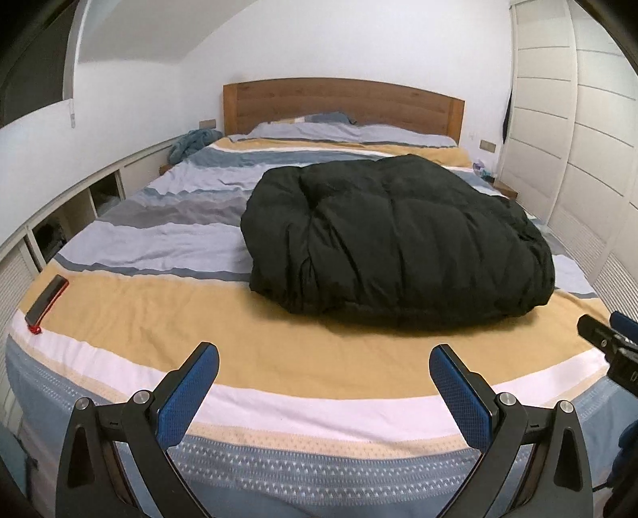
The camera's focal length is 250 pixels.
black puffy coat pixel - (399, 236)
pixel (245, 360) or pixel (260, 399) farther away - pixel (245, 360)
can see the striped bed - yes
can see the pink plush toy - no
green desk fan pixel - no green desk fan in view
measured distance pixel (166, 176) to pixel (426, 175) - 951 millimeters
